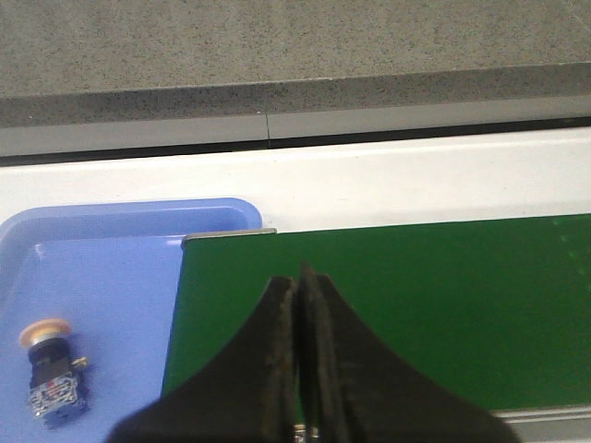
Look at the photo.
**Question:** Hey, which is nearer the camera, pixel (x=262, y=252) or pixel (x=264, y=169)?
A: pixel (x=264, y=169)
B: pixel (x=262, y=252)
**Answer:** B

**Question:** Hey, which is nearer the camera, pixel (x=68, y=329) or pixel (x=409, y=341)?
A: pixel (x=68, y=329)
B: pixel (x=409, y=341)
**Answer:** B

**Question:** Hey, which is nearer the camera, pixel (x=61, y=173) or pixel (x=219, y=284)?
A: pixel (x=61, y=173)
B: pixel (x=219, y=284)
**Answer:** B

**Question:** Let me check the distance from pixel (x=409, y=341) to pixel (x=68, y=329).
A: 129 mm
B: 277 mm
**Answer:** B

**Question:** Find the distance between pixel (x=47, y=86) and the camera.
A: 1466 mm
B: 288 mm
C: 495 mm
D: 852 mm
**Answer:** C

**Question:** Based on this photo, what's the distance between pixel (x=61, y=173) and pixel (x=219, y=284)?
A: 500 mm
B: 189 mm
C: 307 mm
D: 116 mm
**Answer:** C

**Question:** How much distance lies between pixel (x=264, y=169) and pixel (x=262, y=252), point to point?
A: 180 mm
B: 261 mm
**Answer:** A

